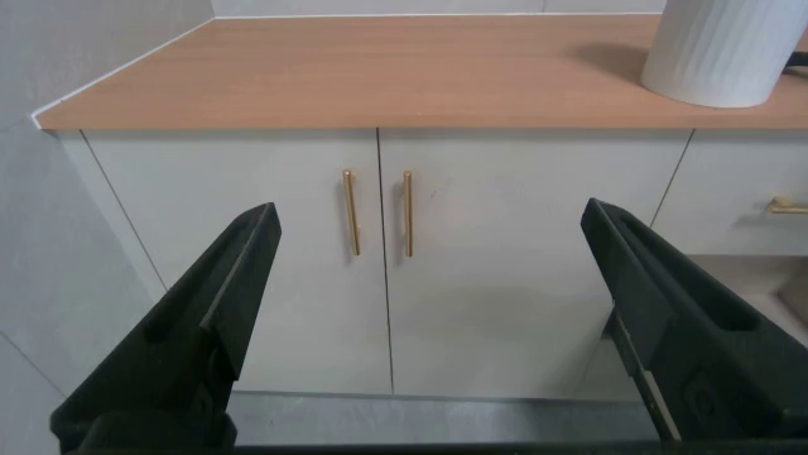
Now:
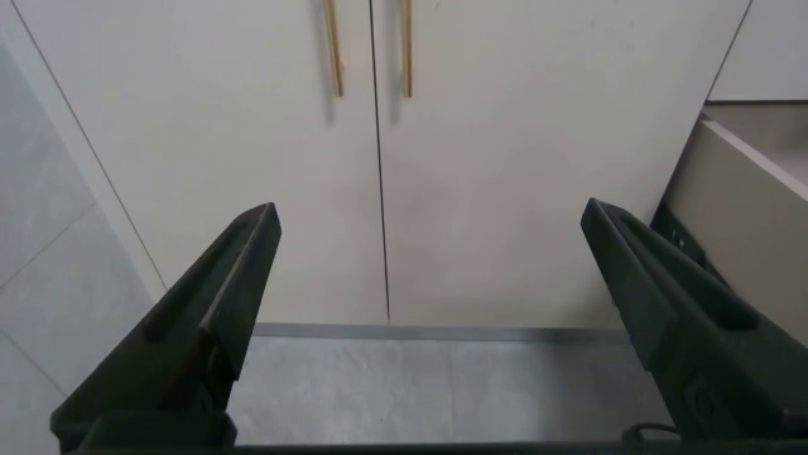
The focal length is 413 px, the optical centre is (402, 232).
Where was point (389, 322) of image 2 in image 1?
[392, 392]
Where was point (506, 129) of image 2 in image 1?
[486, 269]
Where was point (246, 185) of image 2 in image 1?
[280, 300]
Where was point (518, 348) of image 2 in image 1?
[502, 410]
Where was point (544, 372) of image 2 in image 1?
[524, 431]
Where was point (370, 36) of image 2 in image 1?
[380, 213]
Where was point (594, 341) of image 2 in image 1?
[568, 402]
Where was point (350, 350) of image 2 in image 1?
[359, 409]
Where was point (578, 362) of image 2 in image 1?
[554, 421]
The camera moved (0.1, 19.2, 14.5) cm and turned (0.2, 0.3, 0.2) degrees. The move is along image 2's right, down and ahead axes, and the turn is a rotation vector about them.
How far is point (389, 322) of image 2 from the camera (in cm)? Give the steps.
Match in image 1: (392, 392)
Lens distortion: small
Without the rotation = (392, 392) rotated by (-0.2, -0.3, -0.2) degrees = (390, 394)
Disparity in y = 394 - 322 = 72 px
Pixels from centre = 394 - 232 = 162 px
Depth = (focal length * move down - pixels from centre * move ahead) / disparity = (413 * 19.2 - 162 * 14.5) / 72 = (7929.6 - 2349) / 72 = 5580.6 / 72 = 77.5 cm
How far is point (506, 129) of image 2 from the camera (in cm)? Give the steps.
Match in image 1: (486, 269)
Lens distortion: small
Without the rotation = (486, 269) rotated by (-0.2, -0.3, -0.2) degrees = (484, 270)
Disparity in y = 270 - 129 = 141 px
Pixels from centre = 270 - 232 = 38 px
Depth = (focal length * move down - pixels from centre * move ahead) / disparity = (413 * 19.2 - 38 * 14.5) / 141 = (7929.6 - 551) / 141 = 7378.6 / 141 = 52.3 cm
